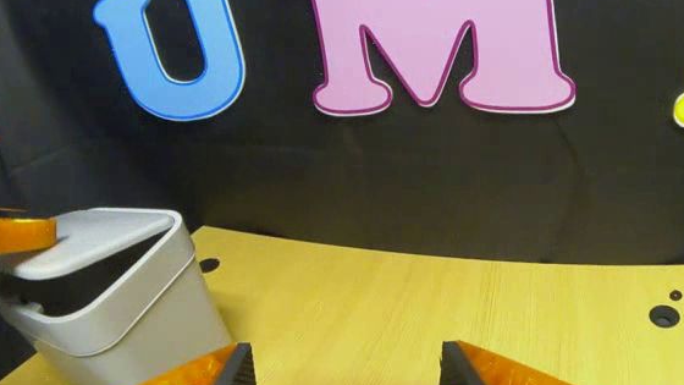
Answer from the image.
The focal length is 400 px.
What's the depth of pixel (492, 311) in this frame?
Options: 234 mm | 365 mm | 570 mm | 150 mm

570 mm

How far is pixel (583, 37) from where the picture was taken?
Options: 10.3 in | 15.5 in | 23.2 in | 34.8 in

15.5 in

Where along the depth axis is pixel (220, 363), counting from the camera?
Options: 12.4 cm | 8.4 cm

12.4 cm

